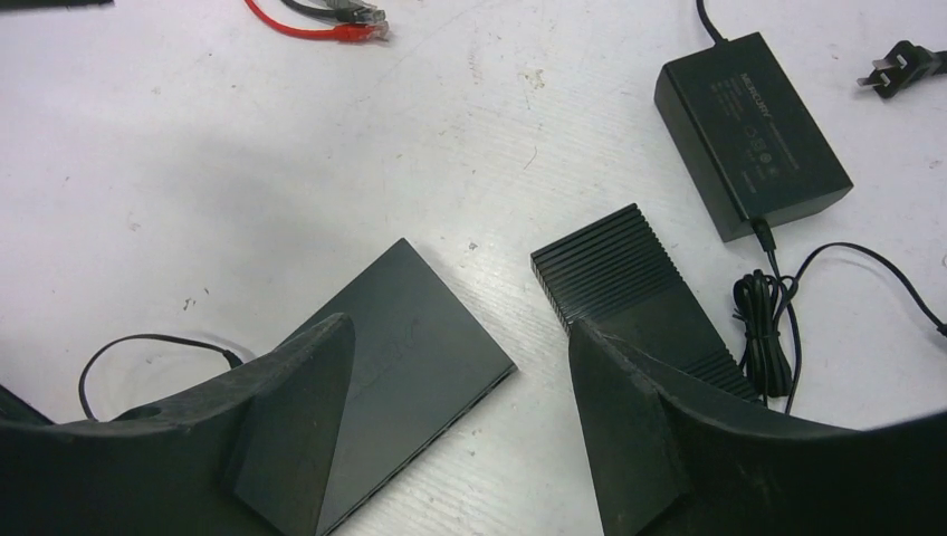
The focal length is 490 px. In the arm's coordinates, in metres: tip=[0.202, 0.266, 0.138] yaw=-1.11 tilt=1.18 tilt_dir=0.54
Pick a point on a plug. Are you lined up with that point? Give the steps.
Plug: at (912, 64)
Spot straight below the gripper: (502, 364)
Offset right in the image ≈ 0.234 m
Offset up in the image ≈ 0.162 m
Image right, in the arm's axes = (cos(yaw), sin(yaw)) = (cos(-1.11), sin(-1.11)) = (0.445, -0.896)
Image up, in the arm's axes = (-sin(yaw), cos(yaw)) = (0.896, 0.445)
Move = offset right * image right + offset up * image up = 0.234 * (0.445, -0.896) + 0.162 * (0.896, 0.445) = (0.249, -0.138) m
Goal = tip + move = (0.202, 0.266) + (0.249, -0.138) = (0.451, 0.128) m
Distance to move = sqrt(0.249^2 + (-0.138)^2) = 0.285 m
Lined up (within 0.02 m)? 0.285 >= 0.02, so no
